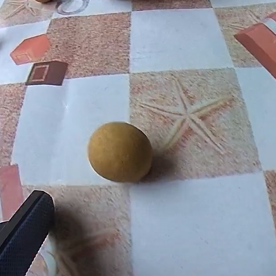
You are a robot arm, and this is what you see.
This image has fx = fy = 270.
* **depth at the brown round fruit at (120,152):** 10.5 cm
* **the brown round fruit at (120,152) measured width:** 2.7 cm
